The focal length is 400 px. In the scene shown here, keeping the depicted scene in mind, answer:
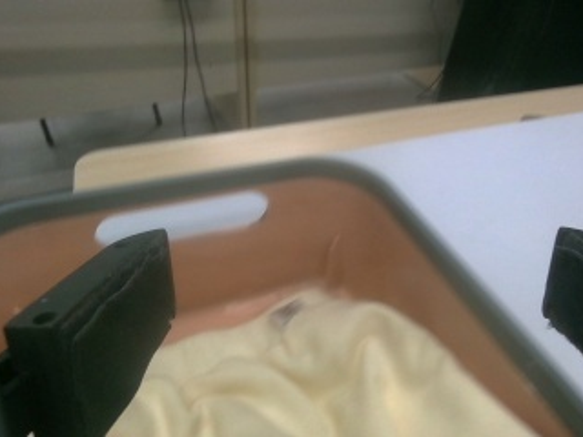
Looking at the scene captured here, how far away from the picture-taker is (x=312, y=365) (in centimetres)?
19.1

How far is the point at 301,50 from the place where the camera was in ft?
4.797

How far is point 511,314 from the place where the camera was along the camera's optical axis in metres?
0.244

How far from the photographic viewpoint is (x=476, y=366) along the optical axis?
148 mm

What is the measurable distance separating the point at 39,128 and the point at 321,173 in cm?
165.5

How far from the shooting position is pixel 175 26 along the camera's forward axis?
1.235m

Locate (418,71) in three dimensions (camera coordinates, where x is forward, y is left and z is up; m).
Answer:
(1.769, -0.581, 0.671)

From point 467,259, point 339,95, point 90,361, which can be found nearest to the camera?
point 90,361

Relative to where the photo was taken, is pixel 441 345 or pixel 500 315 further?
pixel 441 345

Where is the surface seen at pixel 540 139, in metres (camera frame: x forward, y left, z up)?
(0.424, -0.280, 0.089)

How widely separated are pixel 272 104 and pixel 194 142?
1377 millimetres

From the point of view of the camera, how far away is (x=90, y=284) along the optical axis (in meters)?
0.068

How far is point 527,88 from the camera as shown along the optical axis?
1.363 metres

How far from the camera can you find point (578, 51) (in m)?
1.200

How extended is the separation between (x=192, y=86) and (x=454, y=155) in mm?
1182

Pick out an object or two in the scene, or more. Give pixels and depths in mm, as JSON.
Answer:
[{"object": "cloth", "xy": [323, 383], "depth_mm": 188}]

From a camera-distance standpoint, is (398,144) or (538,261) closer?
(538,261)

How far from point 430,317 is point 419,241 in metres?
0.034
